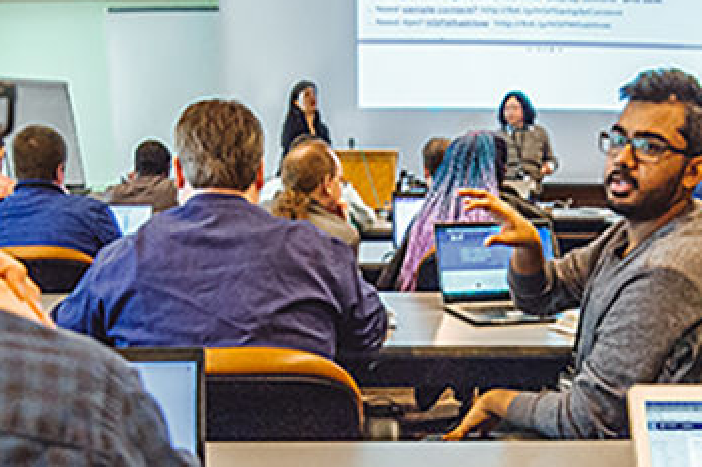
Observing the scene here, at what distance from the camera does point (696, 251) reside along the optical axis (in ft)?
5.71

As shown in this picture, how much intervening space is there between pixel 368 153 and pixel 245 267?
13.1 ft

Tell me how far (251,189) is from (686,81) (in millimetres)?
1011

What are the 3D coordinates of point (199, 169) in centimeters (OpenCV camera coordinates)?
(-33, -14, 218)

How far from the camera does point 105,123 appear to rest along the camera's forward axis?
872 centimetres

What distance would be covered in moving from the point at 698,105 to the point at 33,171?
8.19ft

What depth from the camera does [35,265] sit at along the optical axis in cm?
308

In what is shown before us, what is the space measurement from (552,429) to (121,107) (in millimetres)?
7371

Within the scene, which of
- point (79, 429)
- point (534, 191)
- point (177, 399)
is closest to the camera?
point (79, 429)

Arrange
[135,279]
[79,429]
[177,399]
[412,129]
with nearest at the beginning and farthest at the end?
1. [79,429]
2. [177,399]
3. [135,279]
4. [412,129]

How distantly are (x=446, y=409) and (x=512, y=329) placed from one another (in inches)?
44.9

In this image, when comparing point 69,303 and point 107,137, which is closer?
point 69,303

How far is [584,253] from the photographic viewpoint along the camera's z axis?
2.56 metres

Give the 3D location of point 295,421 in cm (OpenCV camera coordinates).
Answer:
(-9, 32, 155)

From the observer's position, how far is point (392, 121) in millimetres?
7537

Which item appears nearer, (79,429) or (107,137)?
(79,429)

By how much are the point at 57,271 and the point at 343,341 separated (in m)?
1.31

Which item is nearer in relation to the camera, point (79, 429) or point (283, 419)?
point (79, 429)

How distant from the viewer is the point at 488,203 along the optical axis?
2.34 metres

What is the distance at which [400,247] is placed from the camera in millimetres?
3753

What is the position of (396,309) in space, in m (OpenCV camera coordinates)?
(0.14, 0.24, 2.82)

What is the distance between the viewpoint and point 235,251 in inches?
78.1

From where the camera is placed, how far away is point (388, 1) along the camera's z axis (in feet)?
24.0
